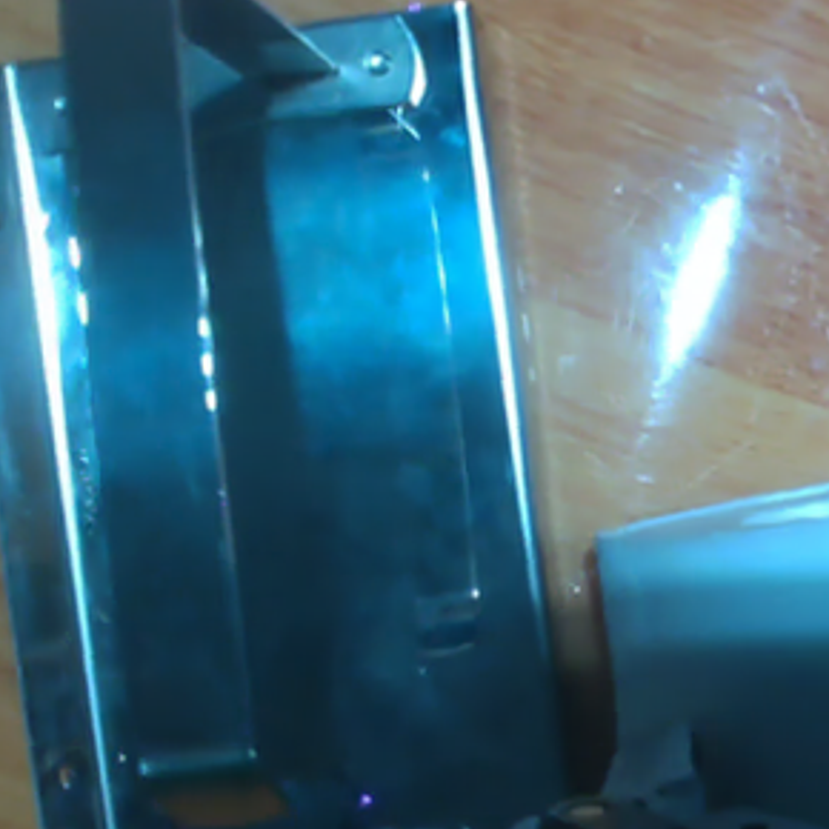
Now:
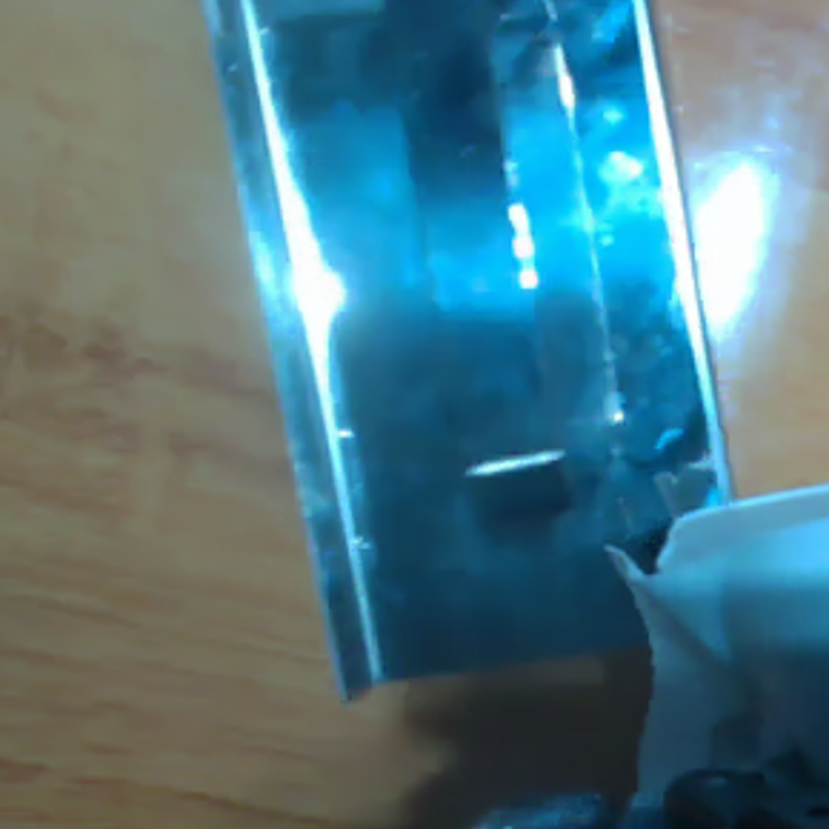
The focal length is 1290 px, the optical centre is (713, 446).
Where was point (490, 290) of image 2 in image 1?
hidden
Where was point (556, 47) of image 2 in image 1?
[372, 187]
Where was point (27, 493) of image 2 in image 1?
out of view
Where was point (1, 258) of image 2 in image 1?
out of view
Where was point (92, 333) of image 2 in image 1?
out of view
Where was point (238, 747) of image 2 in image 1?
out of view
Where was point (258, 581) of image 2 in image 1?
out of view
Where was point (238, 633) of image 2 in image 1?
out of view
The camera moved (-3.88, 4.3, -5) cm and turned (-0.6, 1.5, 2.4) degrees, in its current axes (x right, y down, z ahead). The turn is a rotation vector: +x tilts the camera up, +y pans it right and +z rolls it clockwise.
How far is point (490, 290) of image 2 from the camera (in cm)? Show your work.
Same point in image 1: hidden, so can't triangulate
Depth ≈ 30.7 cm
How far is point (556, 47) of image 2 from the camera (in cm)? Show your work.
Same point in image 1: (372, 187)
Lens distortion: small
Without the rotation = (372, 187) rotated by (0.6, -1.5, -2.4) degrees = (324, 186)
Shift in x = 324 - 556 = -232 px
Pixels from centre = 324 - 713 = -389 px
Depth = (focal length × move right - pixels from centre × move ahead) / shift = (1290 × (-3.88) - (-389) × (-5)) / (-232) = (-5005.2 - 1945) / (-232) = -6950.2 / (-232) = 30.0 cm
